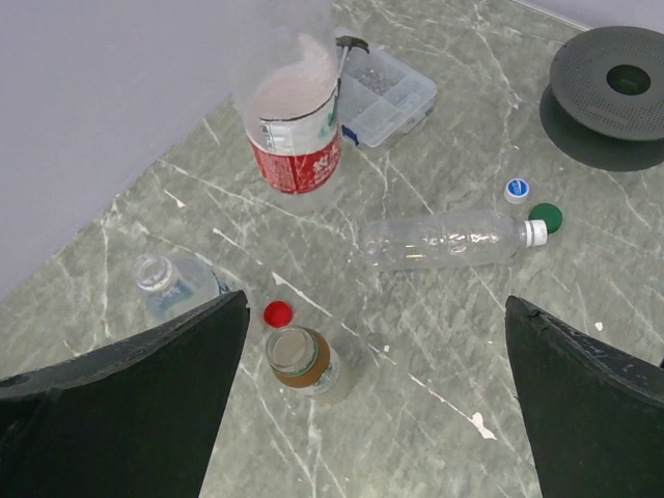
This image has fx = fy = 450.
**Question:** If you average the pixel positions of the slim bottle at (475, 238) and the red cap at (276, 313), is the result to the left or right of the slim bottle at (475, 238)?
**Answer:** left

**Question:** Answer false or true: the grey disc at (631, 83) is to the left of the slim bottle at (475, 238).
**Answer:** false

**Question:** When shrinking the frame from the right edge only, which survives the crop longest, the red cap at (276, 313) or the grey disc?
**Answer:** the red cap

